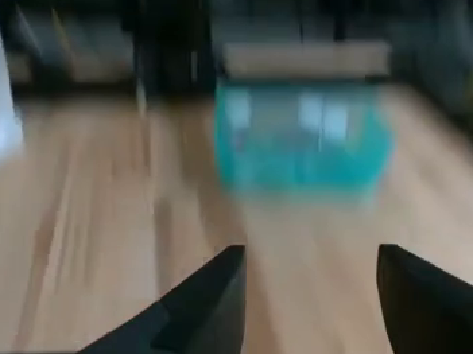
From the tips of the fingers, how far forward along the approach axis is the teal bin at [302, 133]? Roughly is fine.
roughly 34 cm
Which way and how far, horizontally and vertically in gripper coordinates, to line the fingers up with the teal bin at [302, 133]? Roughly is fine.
right: 1 cm; down: 5 cm
